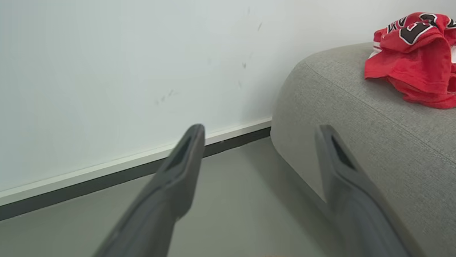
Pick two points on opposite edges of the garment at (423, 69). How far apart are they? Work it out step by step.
True span ≈ 13.7 cm
Opposite edges: (413, 102), (441, 15)
Apparent span = sqrt((441 - 413)^2 + (102 - 15)^2) = 91 px
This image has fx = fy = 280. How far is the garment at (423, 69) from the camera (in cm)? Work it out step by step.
Distance = focal length * true span / apparent span = 280 * 13.7 / 91 = 42.2 cm
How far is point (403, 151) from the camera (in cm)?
40.8
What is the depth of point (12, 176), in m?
0.494
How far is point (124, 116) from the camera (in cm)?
55.7
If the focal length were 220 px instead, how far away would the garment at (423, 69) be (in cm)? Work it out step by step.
Distance = focal length * true span / apparent span = 220 * 13.7 / 91 = 33.1 cm
